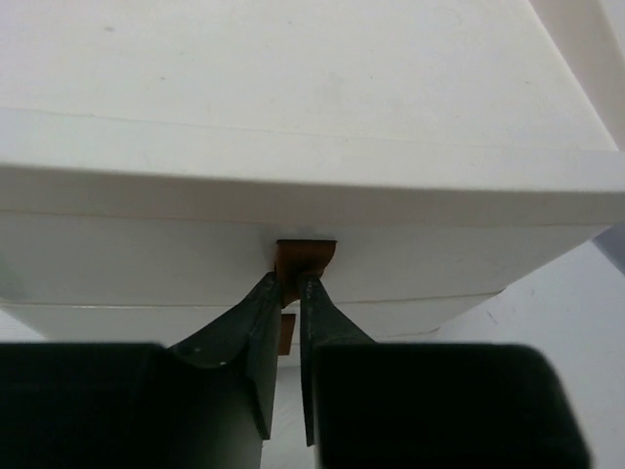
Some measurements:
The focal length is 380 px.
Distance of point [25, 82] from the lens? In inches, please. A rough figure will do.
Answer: approximately 4in
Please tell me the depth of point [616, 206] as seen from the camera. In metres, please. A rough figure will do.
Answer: approximately 0.12m
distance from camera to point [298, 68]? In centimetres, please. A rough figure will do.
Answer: approximately 13cm
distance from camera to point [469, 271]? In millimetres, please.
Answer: approximately 163mm
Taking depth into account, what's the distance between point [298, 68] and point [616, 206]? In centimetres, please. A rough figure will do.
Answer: approximately 11cm
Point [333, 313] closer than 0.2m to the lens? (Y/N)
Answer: Y
